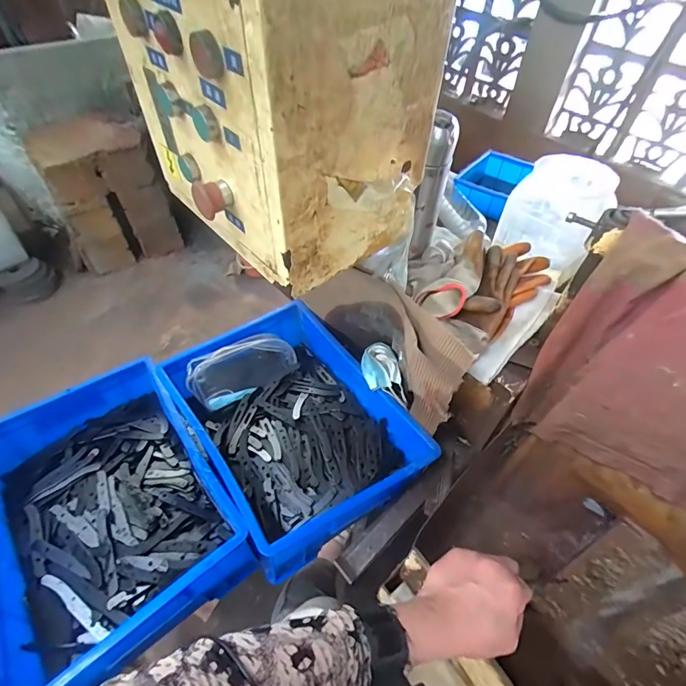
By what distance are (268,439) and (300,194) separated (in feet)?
1.56

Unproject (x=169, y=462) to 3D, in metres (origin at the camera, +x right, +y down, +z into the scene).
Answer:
(-0.294, 0.203, 0.678)

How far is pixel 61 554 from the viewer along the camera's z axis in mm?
563

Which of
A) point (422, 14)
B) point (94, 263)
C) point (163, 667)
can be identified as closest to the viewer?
point (163, 667)

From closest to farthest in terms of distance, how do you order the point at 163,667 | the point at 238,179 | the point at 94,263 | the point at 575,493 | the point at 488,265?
the point at 163,667
the point at 238,179
the point at 575,493
the point at 488,265
the point at 94,263

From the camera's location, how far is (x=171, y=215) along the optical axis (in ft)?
6.46

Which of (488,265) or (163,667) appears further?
(488,265)

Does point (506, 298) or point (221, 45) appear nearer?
point (221, 45)

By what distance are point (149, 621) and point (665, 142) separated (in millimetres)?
2621

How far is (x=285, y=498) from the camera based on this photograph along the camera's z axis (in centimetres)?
63.2

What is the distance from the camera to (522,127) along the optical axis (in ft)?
7.83

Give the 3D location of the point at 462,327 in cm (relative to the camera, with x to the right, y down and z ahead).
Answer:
(16.6, -2.2, 55.4)

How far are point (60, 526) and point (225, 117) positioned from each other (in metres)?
0.62

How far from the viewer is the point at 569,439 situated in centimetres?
46.9

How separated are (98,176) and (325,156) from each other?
196.3 centimetres

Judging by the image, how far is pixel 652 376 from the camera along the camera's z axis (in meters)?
0.40

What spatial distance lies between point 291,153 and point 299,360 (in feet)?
1.79

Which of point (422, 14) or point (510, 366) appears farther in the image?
point (510, 366)

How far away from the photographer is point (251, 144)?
34.0cm

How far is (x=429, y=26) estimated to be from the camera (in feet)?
1.13

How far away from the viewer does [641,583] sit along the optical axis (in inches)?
17.84

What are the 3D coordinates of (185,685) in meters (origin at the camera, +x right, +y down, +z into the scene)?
(-0.098, 0.213, 0.248)

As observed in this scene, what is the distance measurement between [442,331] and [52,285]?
2095 millimetres
